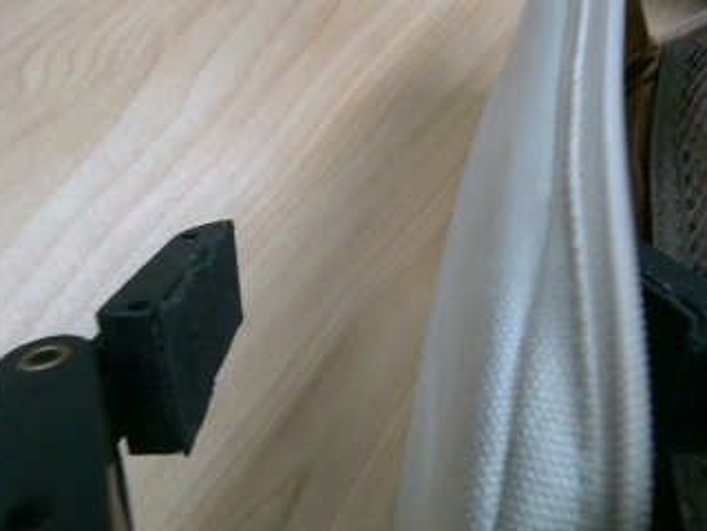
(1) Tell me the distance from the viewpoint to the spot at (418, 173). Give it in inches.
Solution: Around 7.6 inches.
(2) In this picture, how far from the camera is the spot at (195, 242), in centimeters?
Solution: Maybe 9.9 centimeters.
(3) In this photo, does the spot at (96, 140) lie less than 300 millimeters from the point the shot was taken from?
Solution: Yes.
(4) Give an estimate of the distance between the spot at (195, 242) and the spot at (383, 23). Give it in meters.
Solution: Roughly 0.176 meters.
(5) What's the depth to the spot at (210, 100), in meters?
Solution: That's 0.185 meters.
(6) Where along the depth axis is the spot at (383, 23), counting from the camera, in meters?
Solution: About 0.227 meters from the camera.
